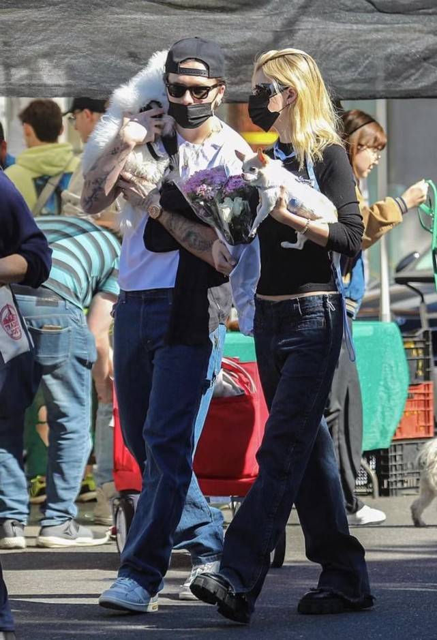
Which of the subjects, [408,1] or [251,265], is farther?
[408,1]

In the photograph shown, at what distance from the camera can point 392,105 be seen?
33719mm

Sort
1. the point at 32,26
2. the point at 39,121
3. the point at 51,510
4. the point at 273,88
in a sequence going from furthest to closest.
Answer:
the point at 39,121 > the point at 51,510 > the point at 32,26 > the point at 273,88

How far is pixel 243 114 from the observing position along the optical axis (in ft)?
58.2

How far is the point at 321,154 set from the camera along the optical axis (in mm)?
9484

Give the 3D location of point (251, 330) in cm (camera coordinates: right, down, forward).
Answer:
(12, 4, 998)

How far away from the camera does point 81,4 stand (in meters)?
11.6

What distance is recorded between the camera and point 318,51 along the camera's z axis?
11820 mm

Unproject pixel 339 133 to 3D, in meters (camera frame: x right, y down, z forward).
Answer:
(0.52, -0.80, 12.01)

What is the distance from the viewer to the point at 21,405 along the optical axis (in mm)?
13742

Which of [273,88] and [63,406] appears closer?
[273,88]

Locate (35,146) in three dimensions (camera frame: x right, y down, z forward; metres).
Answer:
(-1.14, -1.08, 17.30)

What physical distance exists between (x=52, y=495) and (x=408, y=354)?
388cm

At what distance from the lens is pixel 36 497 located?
17172 millimetres

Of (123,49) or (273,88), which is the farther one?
(123,49)

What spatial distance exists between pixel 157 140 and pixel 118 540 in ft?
9.77

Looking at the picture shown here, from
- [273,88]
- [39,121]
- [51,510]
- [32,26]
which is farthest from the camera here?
[39,121]

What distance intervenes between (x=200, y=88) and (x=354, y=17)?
2333 millimetres

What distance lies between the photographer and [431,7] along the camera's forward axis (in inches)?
471

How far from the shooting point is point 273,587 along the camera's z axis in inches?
443

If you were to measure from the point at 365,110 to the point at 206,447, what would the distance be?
20.2 m

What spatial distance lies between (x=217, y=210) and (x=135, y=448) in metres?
1.37

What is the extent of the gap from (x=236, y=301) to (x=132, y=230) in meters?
0.46
